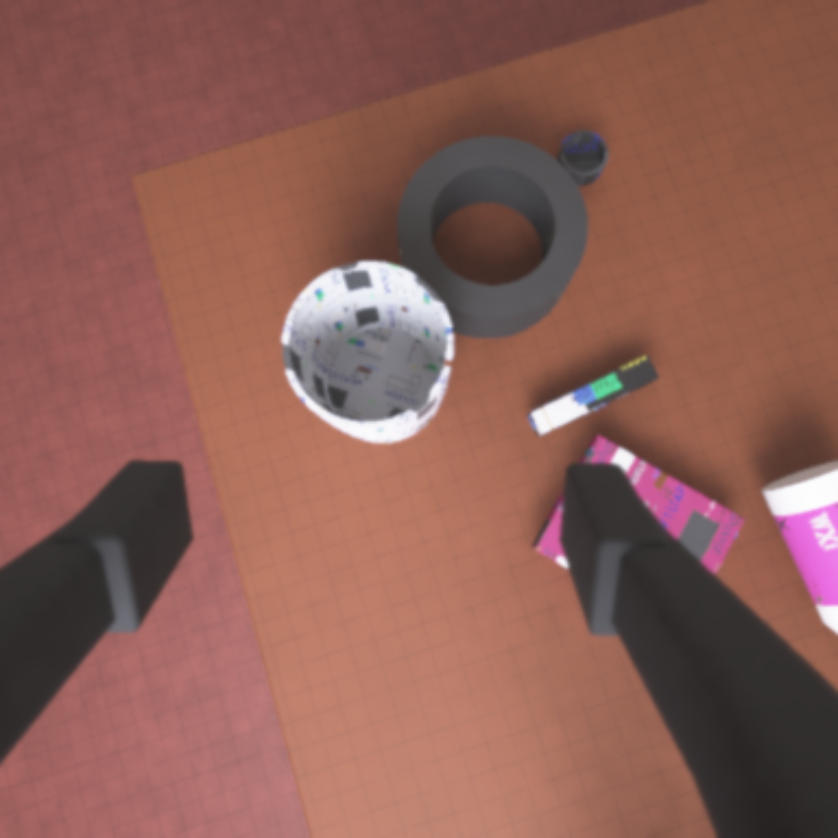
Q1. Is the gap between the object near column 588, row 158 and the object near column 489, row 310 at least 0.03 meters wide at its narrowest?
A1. No

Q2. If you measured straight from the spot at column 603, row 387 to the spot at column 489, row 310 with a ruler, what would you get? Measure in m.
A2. ~0.09 meters

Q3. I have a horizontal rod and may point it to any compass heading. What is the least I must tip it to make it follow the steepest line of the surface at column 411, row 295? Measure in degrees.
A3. ~88°

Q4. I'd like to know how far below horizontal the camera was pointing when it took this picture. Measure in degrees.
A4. ~82°

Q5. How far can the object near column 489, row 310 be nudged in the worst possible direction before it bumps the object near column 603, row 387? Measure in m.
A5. ~0.05 meters

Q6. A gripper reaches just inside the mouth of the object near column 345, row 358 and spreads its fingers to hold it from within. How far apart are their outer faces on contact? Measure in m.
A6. ~0.08 meters

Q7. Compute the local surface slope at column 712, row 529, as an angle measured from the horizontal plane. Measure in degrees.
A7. ~0°

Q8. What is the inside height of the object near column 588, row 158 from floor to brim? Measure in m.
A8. ~0.01 meters

